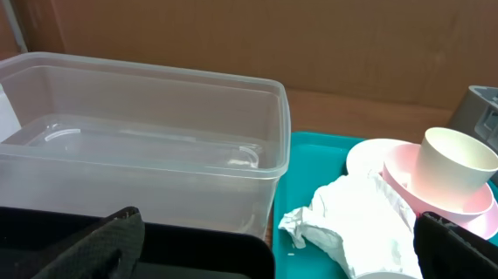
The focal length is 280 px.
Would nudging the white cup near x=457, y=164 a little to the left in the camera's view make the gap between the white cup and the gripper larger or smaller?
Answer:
Smaller.
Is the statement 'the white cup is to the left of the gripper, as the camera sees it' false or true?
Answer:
False.
